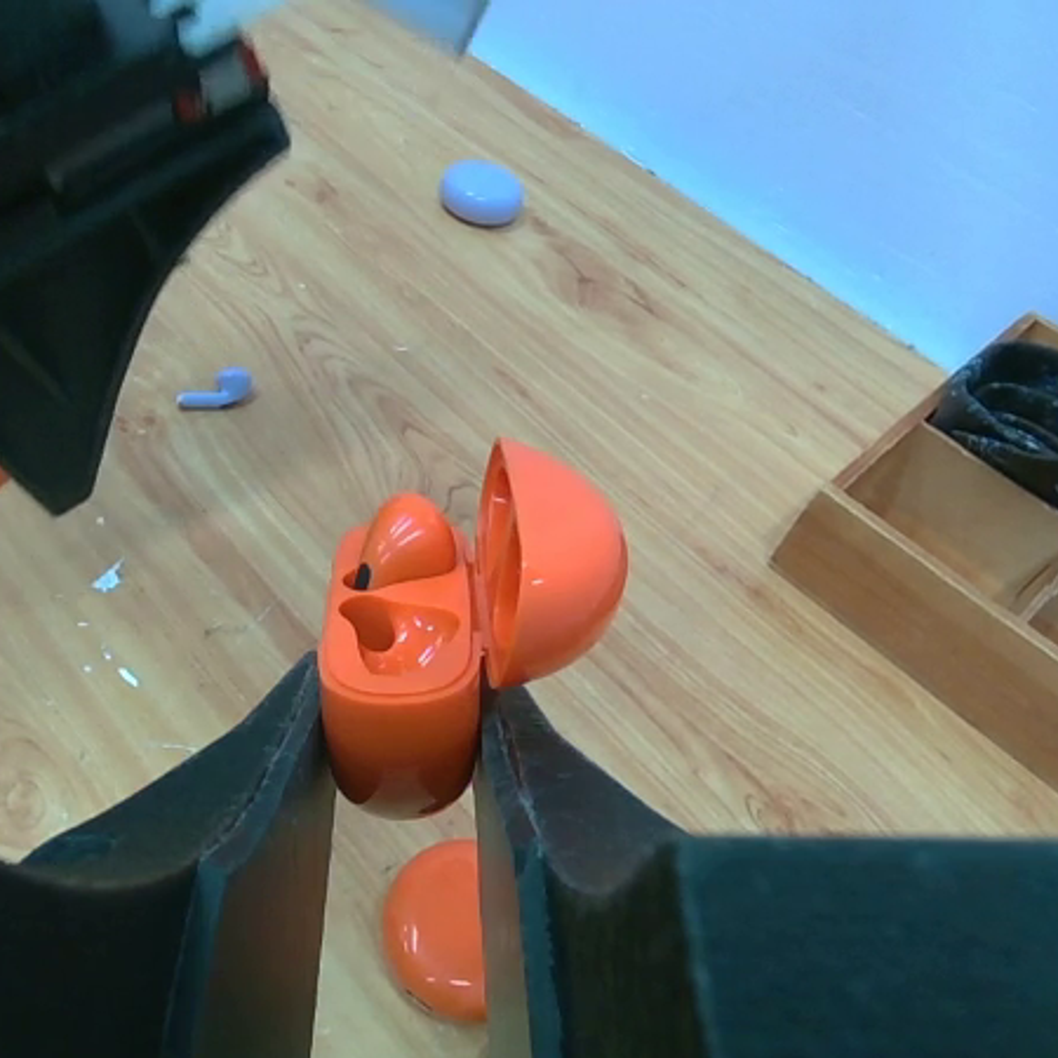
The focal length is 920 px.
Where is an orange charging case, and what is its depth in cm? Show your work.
Pixel: (414, 647)
Endpoints: (329, 748), (573, 471)
Size in pixels = √((573 − 329)² + (748 − 471)²) = 369 px
Physical size ≈ 4.8 cm
Distance from the camera = focal length × physical size ÷ size in pixels = 920 × 4.8 ÷ 369 = 12.0 cm
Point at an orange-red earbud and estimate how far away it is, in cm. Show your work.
Pixel: (410, 539)
Endpoints: (365, 547), (450, 528)
Size in pixels = √((450 − 365)² + (547 − 528)²) = 87 px
Physical size ≈ 1.2 cm
Distance from the camera = focal length × physical size ÷ size in pixels = 920 × 1.2 ÷ 87 = 12.7 cm
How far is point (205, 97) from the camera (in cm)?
18.0
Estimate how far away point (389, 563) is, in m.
0.13
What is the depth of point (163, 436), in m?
0.37
